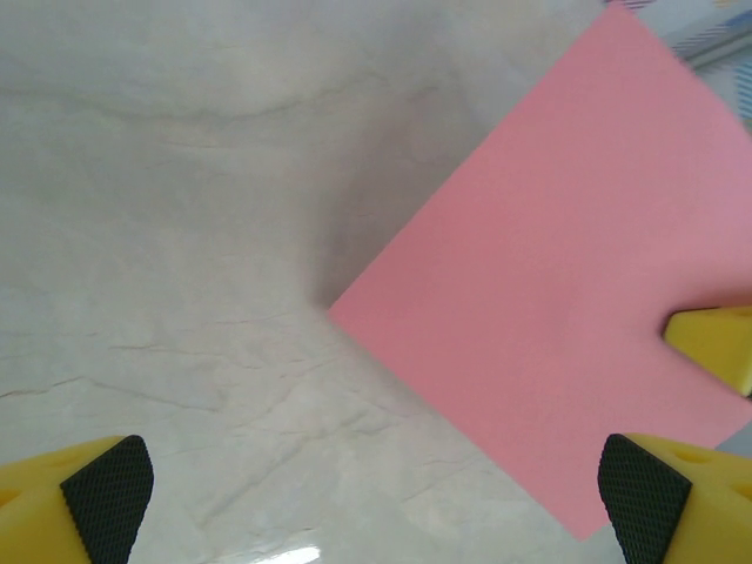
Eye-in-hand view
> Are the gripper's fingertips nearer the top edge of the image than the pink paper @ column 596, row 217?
No.
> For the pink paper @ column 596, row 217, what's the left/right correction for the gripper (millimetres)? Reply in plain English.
Maybe 102mm to the right.
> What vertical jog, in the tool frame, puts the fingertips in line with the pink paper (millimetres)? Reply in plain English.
Offset is 8mm up.
